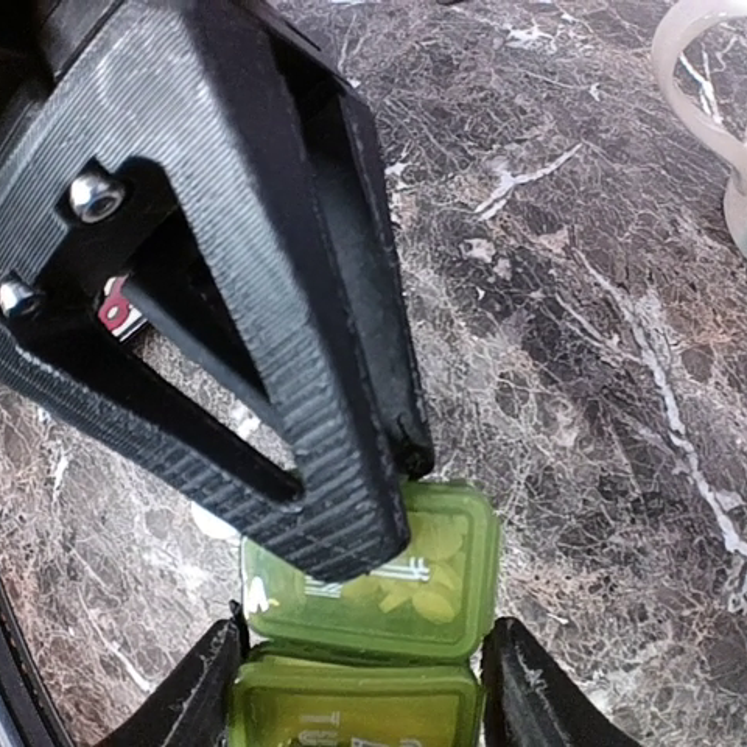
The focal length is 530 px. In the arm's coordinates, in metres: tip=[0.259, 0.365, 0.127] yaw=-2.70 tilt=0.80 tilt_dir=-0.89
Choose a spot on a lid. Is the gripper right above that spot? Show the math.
Lid: at (287, 701)
Where the gripper would land: (365, 645)
Gap right in the picture: about -0.007 m
Gap up in the picture: about -0.006 m
Picture right, in the arm's axes = (cos(yaw), sin(yaw)) = (cos(-2.70), sin(-2.70)) = (-0.904, -0.427)
Picture up, in the arm's axes = (-sin(yaw), cos(yaw)) = (0.427, -0.904)
Move = gap right * picture right + gap up * picture up = -0.007 * (-0.904, -0.427) + (-0.006) * (0.427, -0.904) = (0.004, 0.008) m
New position = tip + move = (0.259, 0.365) + (0.004, 0.008) = (0.263, 0.373) m
Distance to move = sqrt(0.004^2 + 0.008^2) = 0.009 m
Lined up (within 0.02 m)? 0.009 < 0.02, so yes
